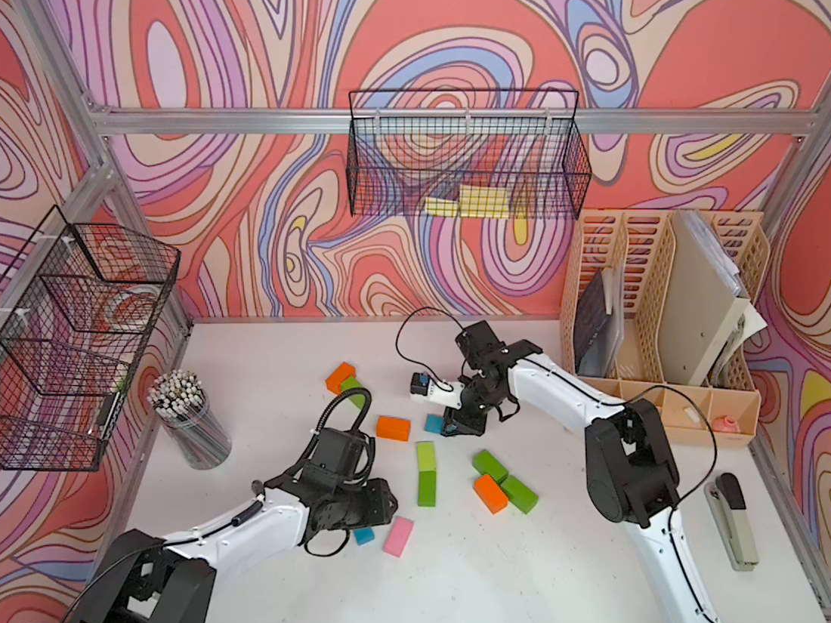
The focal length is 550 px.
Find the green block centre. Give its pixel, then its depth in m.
(426, 482), 0.974 m
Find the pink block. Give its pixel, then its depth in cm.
(400, 530), 92.0 cm
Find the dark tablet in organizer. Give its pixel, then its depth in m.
(598, 335), 1.060 m
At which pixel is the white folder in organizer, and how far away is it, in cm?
(706, 313), 88.3 cm
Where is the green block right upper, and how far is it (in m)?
(485, 462), 0.988 m
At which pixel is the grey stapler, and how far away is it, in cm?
(726, 496), 91.3 cm
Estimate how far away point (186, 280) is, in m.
1.184
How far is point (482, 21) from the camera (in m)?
0.831
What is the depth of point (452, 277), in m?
1.194
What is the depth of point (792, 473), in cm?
102.5
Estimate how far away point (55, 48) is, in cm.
80.8
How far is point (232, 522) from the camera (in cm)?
54.5
